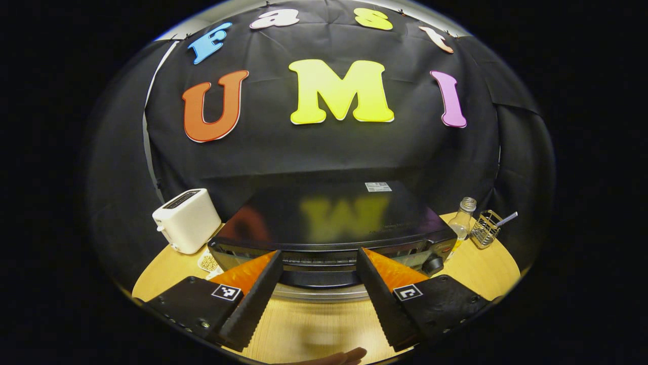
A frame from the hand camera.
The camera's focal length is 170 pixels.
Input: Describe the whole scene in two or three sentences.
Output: A fisheye view shows two gripper fingers with orange inner faces reaching toward a glossy black appliance on a light wooden table. A white toaster stands on the left, and a clear bottle and a small wire holder are on the right. Behind them, colourful letters spelling "Fast UMI" hang on a black cloth.
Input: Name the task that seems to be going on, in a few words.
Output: Reaching toward a black appliance
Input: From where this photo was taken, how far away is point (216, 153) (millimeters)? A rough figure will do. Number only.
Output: 455
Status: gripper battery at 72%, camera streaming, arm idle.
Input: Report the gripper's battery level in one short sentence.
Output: The gripper's battery is at 72%.
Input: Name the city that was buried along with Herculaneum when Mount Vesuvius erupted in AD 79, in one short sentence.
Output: Pompeii was buried along with Herculaneum.
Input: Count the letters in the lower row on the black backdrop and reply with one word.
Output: Three
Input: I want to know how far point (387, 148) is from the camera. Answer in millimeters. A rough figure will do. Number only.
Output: 461
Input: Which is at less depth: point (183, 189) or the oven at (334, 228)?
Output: oven at (334, 228)
